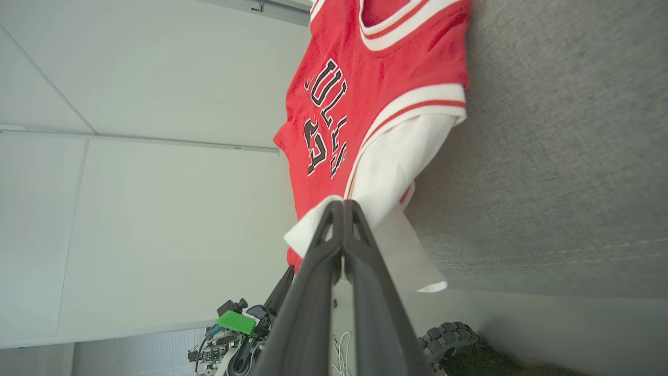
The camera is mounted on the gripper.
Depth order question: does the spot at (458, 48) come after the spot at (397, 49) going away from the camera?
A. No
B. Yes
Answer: A
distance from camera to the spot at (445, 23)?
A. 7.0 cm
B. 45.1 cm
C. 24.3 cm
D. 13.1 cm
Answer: D
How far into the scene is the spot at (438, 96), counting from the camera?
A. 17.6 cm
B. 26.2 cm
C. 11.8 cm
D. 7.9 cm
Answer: C
